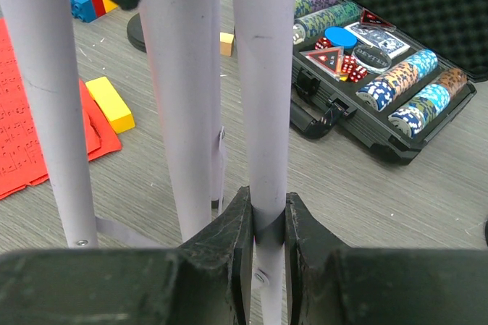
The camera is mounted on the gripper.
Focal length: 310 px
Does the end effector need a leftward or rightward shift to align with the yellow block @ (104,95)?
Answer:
left
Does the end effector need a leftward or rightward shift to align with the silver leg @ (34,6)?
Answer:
left
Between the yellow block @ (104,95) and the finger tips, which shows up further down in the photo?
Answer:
the finger tips
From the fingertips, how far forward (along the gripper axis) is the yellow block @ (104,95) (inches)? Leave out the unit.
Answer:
8.7
